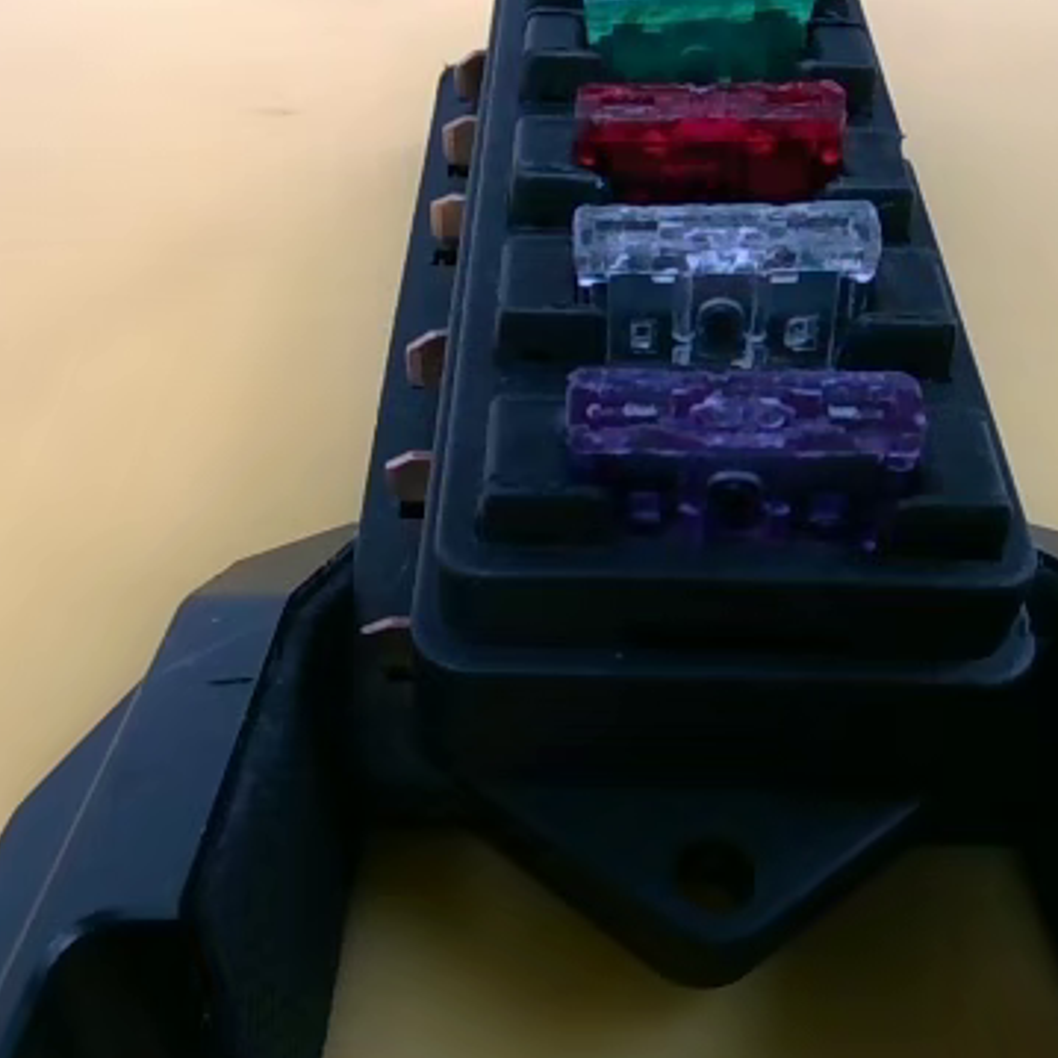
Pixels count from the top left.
### Does the purple fuse seen at <773, 455> have to move left or right to be centred horizontally in the picture?
left

### does moving the purple fuse seen at <773, 455> to the green fuse seen at <679, 27> mean bringing it closer to the camera or farther from the camera?
farther

### Tell me if the green fuse seen at <679, 27> is up or down from the purple fuse seen at <773, 455> in this photo.
up

